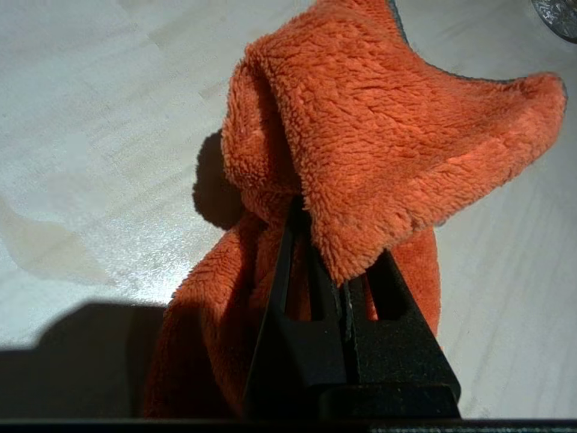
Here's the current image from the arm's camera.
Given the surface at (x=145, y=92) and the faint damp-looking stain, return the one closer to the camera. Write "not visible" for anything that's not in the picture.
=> the faint damp-looking stain
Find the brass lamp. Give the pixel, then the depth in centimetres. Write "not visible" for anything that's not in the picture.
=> not visible
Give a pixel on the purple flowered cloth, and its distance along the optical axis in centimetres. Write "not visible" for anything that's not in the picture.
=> not visible
